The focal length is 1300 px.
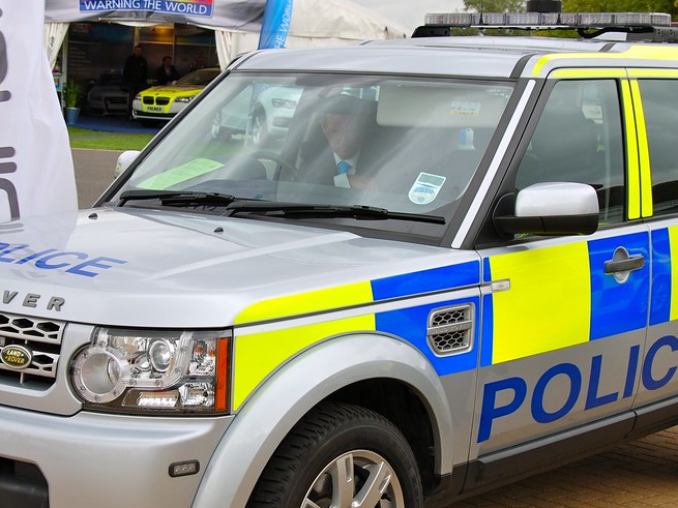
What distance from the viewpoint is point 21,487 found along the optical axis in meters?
3.62

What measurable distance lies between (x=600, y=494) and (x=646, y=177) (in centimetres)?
164

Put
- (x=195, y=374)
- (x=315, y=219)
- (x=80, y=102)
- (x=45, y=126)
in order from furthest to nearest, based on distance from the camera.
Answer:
(x=80, y=102)
(x=45, y=126)
(x=315, y=219)
(x=195, y=374)

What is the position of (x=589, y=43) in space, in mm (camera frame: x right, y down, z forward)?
(1088, -912, 5662)

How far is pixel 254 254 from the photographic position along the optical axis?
164 inches

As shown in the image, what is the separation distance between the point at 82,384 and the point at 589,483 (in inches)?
133

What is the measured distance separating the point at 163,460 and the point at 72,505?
0.29 meters

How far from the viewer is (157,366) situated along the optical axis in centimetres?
361

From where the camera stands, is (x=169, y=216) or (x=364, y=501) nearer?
(x=364, y=501)

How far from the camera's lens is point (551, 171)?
16.2 ft

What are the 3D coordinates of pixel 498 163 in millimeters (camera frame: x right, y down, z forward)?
(574, -324, 4684)

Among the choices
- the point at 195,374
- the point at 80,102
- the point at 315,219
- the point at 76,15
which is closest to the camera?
the point at 195,374

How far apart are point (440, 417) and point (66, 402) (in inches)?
51.2

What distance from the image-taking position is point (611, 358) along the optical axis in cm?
509

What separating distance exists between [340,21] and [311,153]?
24584 millimetres

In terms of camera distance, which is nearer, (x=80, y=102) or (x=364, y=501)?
(x=364, y=501)

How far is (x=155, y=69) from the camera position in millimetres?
34022

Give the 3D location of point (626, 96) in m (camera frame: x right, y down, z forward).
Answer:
(1.19, -0.65, 5.38)

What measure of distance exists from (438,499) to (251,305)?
48.3 inches

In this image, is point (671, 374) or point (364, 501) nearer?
point (364, 501)

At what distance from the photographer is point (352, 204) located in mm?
4748

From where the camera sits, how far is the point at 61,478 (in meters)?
3.55

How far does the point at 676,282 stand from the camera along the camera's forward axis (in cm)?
541
